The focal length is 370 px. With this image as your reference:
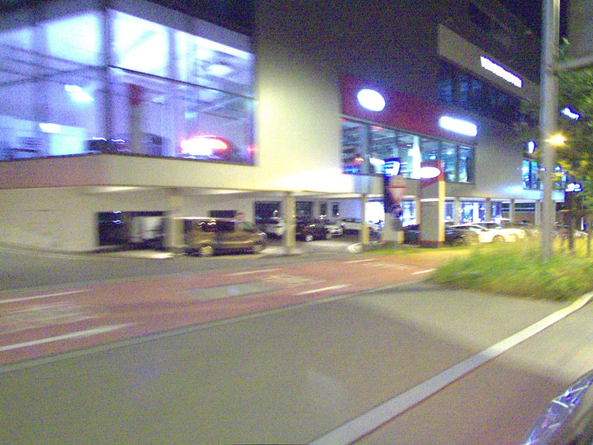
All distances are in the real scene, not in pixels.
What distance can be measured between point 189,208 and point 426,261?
18634 millimetres

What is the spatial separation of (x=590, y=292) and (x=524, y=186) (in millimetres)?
34557

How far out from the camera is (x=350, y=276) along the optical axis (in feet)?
28.2

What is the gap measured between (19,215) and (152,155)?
11289 mm

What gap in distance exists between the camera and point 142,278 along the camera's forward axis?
7328 mm

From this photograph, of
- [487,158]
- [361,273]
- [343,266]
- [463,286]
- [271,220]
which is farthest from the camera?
[487,158]

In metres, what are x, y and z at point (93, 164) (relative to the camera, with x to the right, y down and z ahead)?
(-6.92, -1.89, 12.00)

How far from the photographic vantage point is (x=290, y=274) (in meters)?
8.48

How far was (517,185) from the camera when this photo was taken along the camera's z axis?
37240mm

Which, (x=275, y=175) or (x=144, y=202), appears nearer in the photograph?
(x=275, y=175)

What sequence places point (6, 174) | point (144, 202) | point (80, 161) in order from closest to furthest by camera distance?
1. point (80, 161)
2. point (6, 174)
3. point (144, 202)

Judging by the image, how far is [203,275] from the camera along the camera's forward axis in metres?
7.97

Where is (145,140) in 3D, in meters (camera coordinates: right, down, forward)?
(-5.46, -2.83, 12.83)

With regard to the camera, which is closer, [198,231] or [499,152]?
[198,231]

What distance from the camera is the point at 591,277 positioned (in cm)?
904

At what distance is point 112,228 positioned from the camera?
25.6 meters

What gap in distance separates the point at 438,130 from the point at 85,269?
24.3m

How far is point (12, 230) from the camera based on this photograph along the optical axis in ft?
60.2

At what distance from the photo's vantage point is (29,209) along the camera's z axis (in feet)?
61.9

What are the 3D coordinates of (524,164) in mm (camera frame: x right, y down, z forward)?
(22480, -5537, 38264)

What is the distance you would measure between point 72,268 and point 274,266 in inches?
196

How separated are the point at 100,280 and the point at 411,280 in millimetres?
6604
